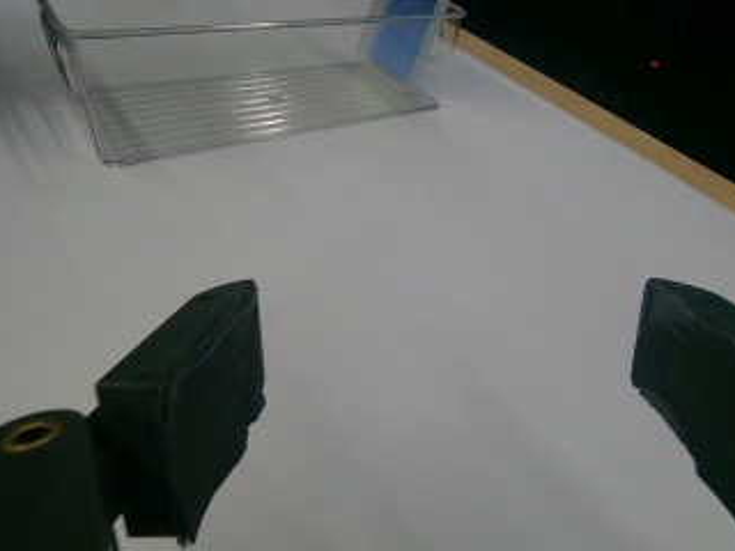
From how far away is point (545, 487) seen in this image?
7.27 inches

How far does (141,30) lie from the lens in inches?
10.07

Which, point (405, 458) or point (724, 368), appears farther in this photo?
point (405, 458)

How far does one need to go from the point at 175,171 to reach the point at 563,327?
234 millimetres

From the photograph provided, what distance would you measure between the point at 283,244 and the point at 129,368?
0.20 m

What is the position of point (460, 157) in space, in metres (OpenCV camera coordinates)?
(0.067, -0.085, 0.353)

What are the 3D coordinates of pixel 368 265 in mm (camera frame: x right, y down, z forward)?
(1, -5, 262)

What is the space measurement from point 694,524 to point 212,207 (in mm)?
266

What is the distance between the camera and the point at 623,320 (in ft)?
0.83

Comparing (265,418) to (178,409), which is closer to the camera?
(178,409)

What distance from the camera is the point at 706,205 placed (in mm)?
349

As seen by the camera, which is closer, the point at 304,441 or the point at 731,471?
the point at 731,471

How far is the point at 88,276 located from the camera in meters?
0.23

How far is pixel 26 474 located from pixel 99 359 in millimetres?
164

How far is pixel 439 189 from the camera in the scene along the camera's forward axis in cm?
32.0

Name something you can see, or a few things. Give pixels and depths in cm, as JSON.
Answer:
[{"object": "tray", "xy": [219, 109], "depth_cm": 35.3}, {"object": "case", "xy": [403, 28], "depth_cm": 39.1}]

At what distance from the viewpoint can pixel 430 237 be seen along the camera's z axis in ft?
0.93

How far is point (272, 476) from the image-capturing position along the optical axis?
17.9 centimetres
